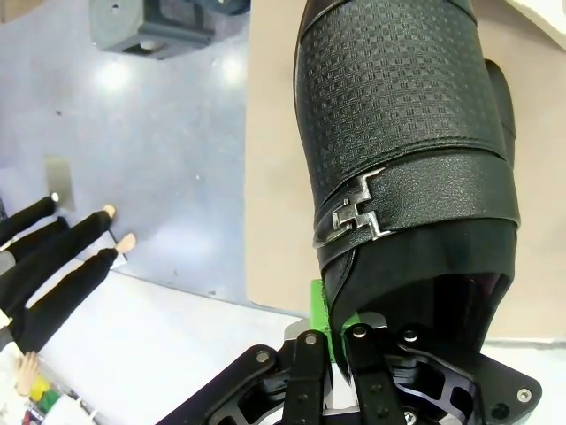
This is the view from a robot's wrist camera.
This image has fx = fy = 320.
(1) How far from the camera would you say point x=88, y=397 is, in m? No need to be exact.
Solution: 3.3 m
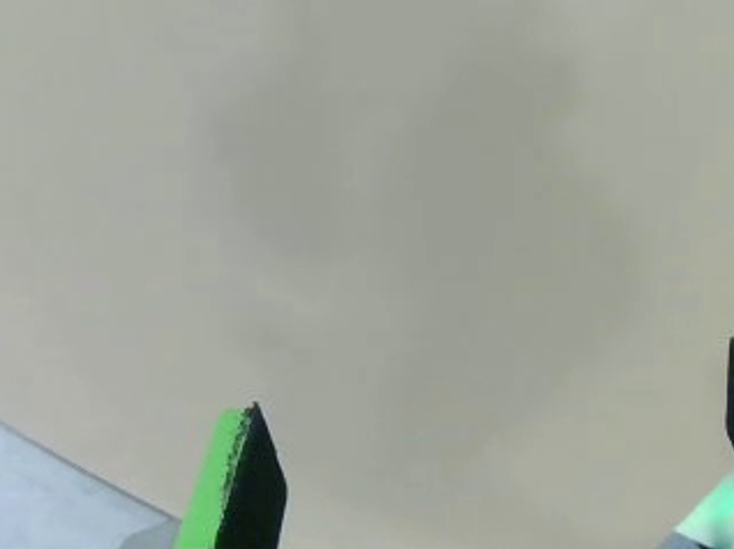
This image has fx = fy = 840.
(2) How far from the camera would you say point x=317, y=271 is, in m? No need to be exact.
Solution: 0.4 m
